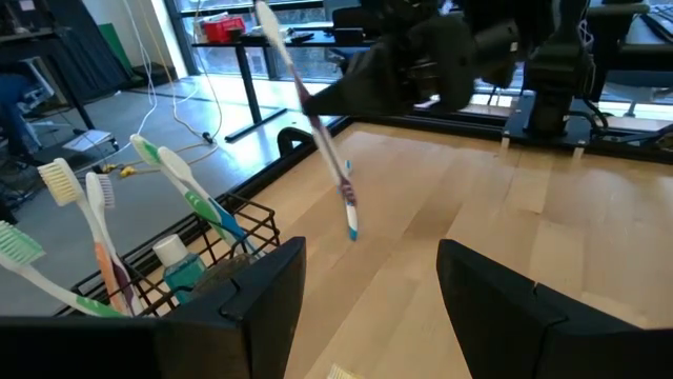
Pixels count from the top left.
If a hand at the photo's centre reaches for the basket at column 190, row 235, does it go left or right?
left
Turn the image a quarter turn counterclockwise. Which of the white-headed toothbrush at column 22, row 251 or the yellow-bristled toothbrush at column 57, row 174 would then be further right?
the white-headed toothbrush
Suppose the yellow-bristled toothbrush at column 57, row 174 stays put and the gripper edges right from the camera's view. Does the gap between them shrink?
no
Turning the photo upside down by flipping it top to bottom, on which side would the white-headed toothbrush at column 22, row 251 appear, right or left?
left
